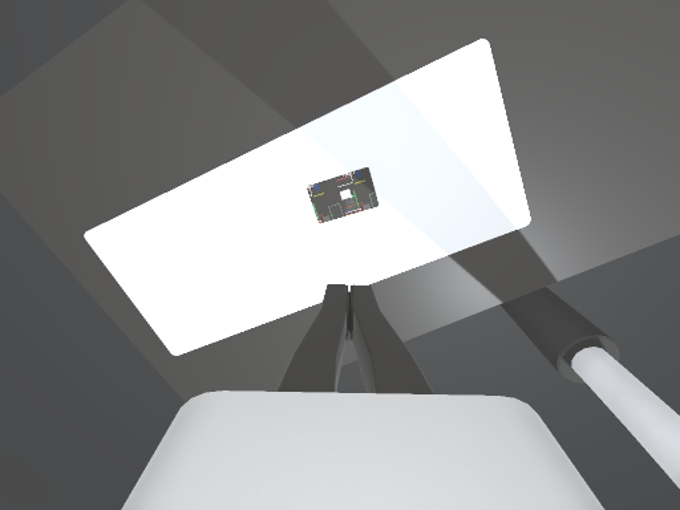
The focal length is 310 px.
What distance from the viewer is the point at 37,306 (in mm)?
1262

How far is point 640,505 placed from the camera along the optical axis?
5.053 ft

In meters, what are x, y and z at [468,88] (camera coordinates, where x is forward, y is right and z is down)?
(0.367, 0.150, -0.195)

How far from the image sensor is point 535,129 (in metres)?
0.380

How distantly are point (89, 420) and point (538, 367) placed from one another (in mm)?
2028

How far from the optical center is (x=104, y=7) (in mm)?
889

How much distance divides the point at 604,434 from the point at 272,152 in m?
1.848

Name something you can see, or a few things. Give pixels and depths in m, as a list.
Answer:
- card (343, 195): 0.417 m

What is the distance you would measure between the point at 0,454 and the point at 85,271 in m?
2.012

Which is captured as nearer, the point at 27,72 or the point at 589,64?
the point at 589,64

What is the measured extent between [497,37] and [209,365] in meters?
0.613

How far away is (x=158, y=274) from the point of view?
0.471m

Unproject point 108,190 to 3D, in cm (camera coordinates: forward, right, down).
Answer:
(42.9, -31.7, -8.8)

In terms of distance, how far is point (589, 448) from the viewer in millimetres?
1418

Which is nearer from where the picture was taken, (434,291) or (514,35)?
(514,35)

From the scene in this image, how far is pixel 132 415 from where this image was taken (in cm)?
145.8

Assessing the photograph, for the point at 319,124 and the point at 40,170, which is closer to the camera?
the point at 319,124

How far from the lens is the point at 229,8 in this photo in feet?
1.145
